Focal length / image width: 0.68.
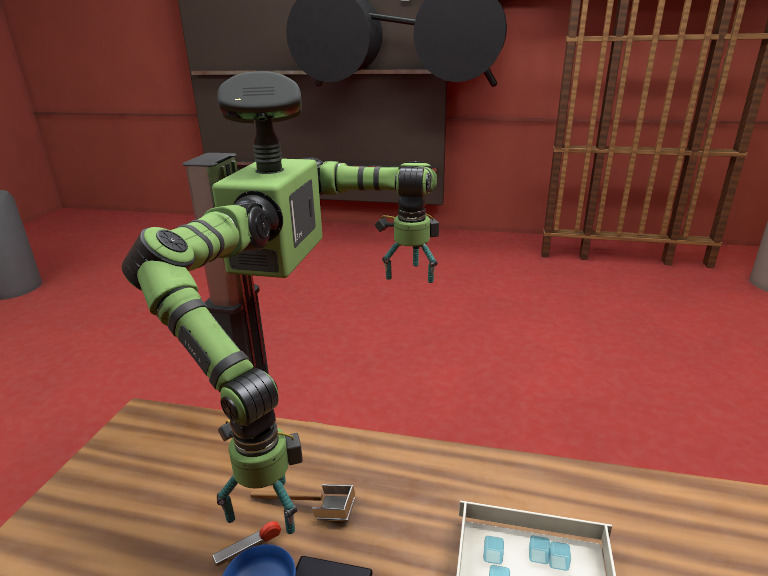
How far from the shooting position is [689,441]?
2.160 m

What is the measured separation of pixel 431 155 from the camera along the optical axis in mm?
4077

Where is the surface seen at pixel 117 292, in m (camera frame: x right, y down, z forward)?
(-1.768, 0.030, 3.512)

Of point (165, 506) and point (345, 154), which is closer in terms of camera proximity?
point (165, 506)

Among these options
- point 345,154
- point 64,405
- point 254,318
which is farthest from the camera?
point 345,154

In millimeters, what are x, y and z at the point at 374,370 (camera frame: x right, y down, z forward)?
(-48, 414, 2653)

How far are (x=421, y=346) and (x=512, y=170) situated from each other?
1970 millimetres

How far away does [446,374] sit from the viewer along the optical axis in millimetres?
2610

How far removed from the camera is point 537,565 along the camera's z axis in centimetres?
82.2

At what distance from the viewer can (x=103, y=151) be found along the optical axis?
488.1cm

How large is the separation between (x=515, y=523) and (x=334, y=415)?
154.9 cm

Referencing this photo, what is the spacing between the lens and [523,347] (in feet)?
9.229

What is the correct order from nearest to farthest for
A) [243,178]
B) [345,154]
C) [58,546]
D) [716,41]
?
[58,546] → [243,178] → [716,41] → [345,154]

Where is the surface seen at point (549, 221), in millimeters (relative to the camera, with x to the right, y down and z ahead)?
(1175, -472, 3758)

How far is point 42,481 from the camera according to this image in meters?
2.039

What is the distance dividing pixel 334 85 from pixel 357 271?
1.455 m

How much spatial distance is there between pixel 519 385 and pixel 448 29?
217.1cm

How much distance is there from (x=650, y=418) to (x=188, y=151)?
4152mm

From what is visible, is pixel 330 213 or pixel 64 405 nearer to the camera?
pixel 64 405

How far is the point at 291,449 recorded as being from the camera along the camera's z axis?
2.598 ft

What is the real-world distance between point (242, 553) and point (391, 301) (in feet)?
8.298

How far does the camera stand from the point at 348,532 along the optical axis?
89.2 cm

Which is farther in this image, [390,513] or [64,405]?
[64,405]
